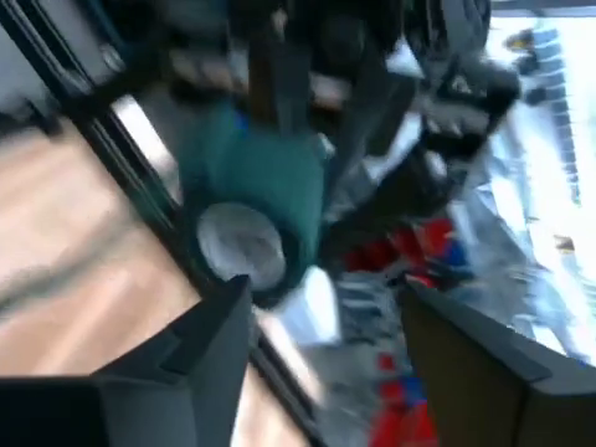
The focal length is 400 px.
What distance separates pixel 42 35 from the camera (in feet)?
1.665

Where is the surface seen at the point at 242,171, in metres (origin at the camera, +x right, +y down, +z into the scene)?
(-0.018, -0.017, 0.132)

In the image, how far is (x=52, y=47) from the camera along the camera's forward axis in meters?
0.514

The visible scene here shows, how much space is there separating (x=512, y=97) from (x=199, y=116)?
168mm

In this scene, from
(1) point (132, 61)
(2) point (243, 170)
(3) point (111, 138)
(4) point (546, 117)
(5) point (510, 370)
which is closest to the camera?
(5) point (510, 370)

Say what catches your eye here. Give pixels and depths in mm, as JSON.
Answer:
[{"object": "roll", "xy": [251, 205], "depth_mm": 126}]

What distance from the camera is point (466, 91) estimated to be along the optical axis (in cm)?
20.6

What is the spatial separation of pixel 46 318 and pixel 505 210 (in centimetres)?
463.5

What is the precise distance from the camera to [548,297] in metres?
4.117

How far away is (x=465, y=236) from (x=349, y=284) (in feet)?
5.486

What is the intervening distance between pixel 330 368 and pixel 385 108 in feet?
11.814

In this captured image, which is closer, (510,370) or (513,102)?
(510,370)

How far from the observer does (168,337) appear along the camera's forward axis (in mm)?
69

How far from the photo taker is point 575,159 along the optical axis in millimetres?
3767

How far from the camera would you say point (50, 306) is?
391mm

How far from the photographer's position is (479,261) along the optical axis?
4392 mm

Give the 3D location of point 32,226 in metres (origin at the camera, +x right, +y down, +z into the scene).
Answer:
(-0.274, 0.003, 0.406)

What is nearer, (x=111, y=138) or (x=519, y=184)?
(x=111, y=138)
